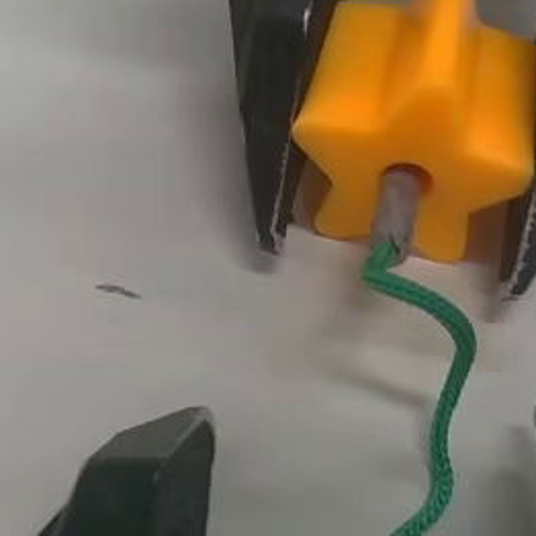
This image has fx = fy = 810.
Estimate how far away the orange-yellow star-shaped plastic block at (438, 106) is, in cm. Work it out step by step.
Real size ~ 3.0 cm
Edge pixels: (314, 80), (532, 127)
Size in pixels = sqrt((532 - 314)**2 + (127 - 80)**2) = 223 px
Depth = focal length * real size / size in pixels = 810 * 3.0 / 223 = 10.9 cm
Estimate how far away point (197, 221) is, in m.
0.12
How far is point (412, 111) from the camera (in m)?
0.10
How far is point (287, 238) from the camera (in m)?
0.12
